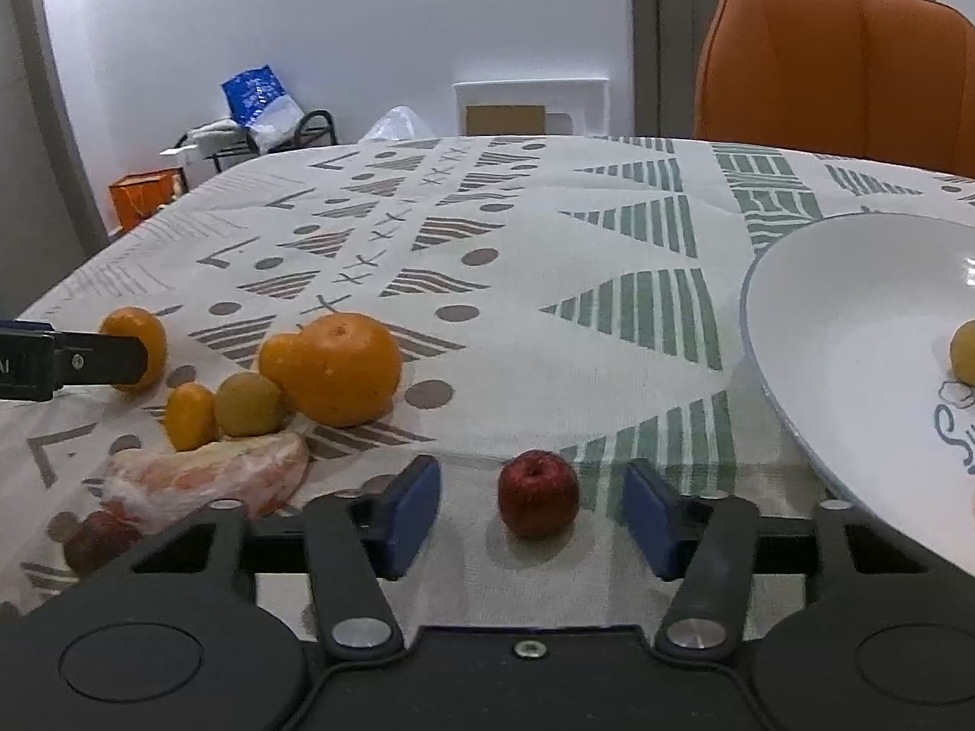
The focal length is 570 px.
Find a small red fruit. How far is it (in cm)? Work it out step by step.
Pixel: (538, 492)
Opposite edges: (538, 449), (538, 540)
Size in the image = 540 - 449 = 91 px
Physical size ≈ 2.6 cm
Depth = focal length × physical size / size in the image = 570 × 2.6 / 91 = 16.3 cm
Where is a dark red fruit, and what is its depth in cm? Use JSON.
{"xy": [102, 538], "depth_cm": 13.7}
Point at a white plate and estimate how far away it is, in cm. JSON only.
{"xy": [857, 316], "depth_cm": 21.1}
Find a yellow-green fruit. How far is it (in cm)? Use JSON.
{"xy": [251, 404], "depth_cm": 19.1}
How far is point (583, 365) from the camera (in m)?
0.217
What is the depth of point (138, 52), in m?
1.765
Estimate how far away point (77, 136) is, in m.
1.911
